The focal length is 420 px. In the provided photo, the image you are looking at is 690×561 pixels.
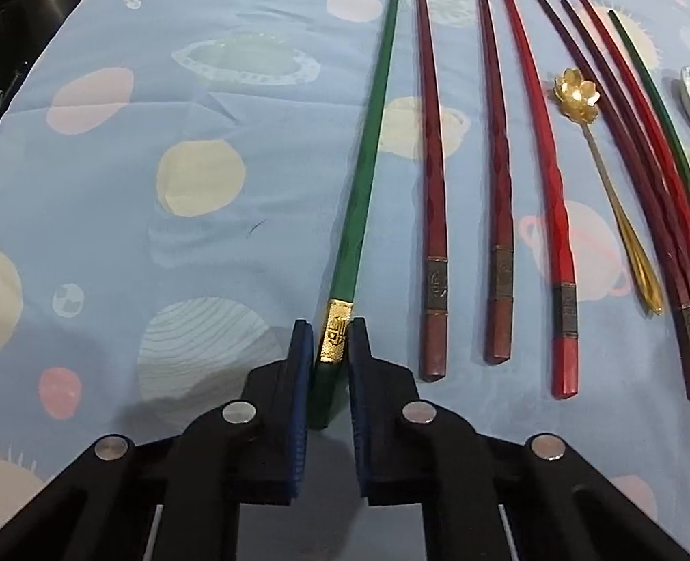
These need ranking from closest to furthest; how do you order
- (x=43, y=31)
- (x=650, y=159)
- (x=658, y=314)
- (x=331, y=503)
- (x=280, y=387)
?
(x=280, y=387) → (x=331, y=503) → (x=658, y=314) → (x=650, y=159) → (x=43, y=31)

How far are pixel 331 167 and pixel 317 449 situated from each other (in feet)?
0.322

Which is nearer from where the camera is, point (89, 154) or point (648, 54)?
point (89, 154)

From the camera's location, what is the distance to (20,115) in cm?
15.7

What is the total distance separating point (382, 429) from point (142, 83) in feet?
0.587

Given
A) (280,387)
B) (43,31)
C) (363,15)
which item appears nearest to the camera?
(280,387)

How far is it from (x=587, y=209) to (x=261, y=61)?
15.7 cm

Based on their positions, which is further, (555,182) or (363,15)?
(363,15)

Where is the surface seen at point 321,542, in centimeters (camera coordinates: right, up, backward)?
(-0.6, -8.0, -11.0)

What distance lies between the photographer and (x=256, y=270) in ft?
0.450

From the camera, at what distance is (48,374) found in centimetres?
12.0

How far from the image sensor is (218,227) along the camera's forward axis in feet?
0.464

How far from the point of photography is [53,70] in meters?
0.168

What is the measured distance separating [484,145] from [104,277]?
0.510ft

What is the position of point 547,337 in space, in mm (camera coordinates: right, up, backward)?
(70, -21, -133)

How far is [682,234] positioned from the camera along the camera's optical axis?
14.7 cm

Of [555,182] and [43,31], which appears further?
[43,31]

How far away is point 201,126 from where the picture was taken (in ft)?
0.510

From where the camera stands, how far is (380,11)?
0.604 ft

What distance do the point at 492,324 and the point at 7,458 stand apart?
0.594 feet

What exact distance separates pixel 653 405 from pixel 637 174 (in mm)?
103

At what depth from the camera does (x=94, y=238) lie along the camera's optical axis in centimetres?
13.8

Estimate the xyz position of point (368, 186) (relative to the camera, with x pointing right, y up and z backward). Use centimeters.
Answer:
(0.9, 3.4, -14.9)
